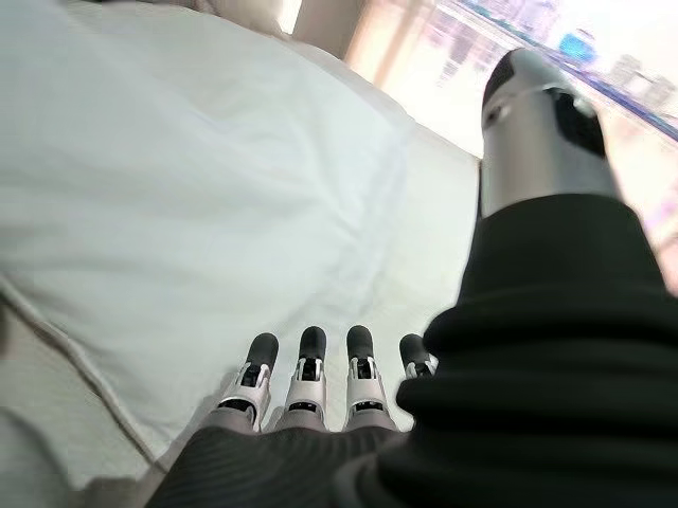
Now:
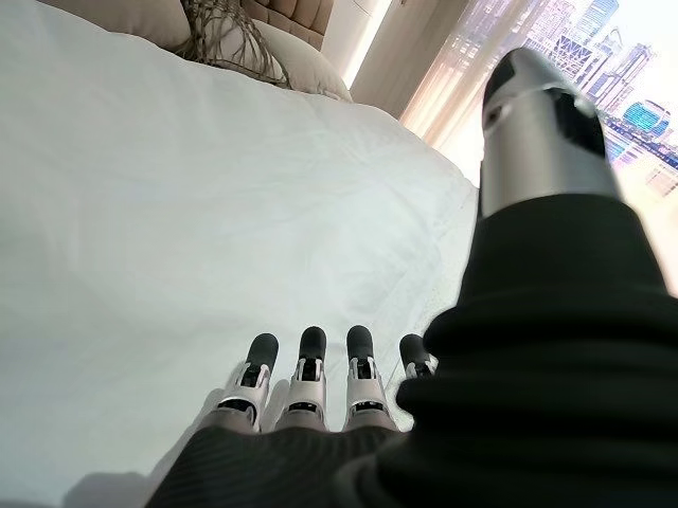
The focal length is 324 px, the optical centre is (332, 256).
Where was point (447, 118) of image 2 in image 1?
[393, 57]
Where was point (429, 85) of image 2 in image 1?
[372, 22]
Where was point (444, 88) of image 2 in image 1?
[387, 25]
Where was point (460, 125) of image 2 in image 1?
[404, 63]
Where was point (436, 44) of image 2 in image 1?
out of view
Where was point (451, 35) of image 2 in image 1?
out of view
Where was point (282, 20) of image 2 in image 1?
out of view
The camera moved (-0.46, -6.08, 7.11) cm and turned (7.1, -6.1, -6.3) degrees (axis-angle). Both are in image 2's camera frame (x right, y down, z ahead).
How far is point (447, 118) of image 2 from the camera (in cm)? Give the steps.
Same point in image 1: (393, 57)
Lens distortion: small
Corrected for the turn = (393, 57) rotated by (-7.1, 6.1, 6.3) degrees = (443, 113)
Parallax in y = 113 - 118 = -5 px, too small to triangulate
Depth by eye: about 278.9 cm
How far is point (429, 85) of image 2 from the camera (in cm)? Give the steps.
Same point in image 1: (372, 22)
Lens distortion: small
Corrected for the turn = (372, 22) rotated by (-7.1, 6.1, 6.3) degrees = (425, 81)
Parallax in x = 425 - 429 = -4 px, too small to triangulate
Depth by eye: about 272.3 cm
